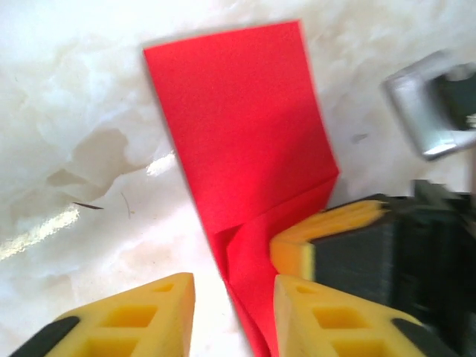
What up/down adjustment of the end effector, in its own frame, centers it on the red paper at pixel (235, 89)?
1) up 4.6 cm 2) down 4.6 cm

1

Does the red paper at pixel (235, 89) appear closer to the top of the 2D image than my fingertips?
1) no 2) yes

2

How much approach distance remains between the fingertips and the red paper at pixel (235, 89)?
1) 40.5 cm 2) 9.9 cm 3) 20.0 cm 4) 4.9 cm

2

